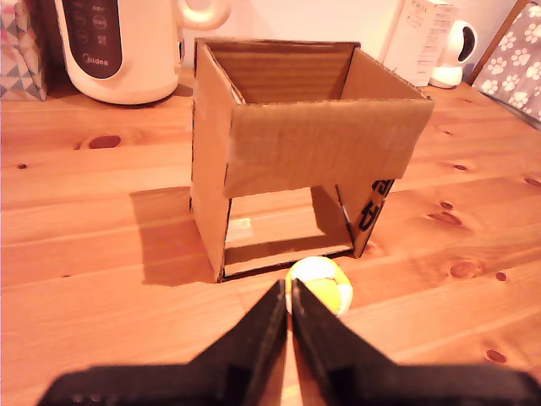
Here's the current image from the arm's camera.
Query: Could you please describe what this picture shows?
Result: The picture shows a knotted wooden table holding a cut-open cardboard box, a round white-and-yellow object and a white Midea appliance with a handle, with the dark jaws of a gripper in the foreground.
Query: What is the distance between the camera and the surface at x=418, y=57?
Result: Approximately 717 millimeters.
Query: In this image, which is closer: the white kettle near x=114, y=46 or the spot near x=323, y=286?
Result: The spot near x=323, y=286.
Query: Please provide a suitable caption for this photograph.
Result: A robotic gripper approaches a small round object in front of an open cardboard box on a wooden table.
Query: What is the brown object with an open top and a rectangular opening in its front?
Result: It is a cardboard box.
